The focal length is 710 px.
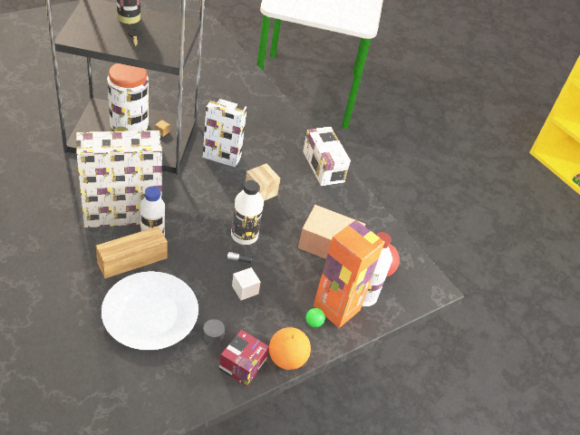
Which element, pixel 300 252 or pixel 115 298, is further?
pixel 300 252

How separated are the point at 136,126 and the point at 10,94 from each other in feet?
1.139

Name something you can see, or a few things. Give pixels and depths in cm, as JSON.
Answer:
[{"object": "bottle", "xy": [247, 214], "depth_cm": 144.2}, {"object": "block", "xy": [246, 284], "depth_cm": 139.1}]

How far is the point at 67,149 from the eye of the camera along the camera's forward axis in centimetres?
161.9

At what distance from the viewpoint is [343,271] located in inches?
51.20

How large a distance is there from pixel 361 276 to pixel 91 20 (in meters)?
0.771

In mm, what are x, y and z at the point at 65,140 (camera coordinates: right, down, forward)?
(-501, -171, 1597)

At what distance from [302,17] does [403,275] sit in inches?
54.92

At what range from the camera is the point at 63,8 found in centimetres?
200.6

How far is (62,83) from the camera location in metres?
1.784

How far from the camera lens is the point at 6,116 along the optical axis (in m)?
1.675

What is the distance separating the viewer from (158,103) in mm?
1783

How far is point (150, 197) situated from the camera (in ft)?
4.557

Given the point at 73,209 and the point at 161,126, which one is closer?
the point at 73,209

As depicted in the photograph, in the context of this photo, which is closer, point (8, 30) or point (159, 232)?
point (159, 232)

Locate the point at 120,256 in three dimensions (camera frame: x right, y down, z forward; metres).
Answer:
(-0.327, 0.074, 1.376)

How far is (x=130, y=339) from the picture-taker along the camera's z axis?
130.3cm

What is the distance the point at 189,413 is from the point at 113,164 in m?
0.489
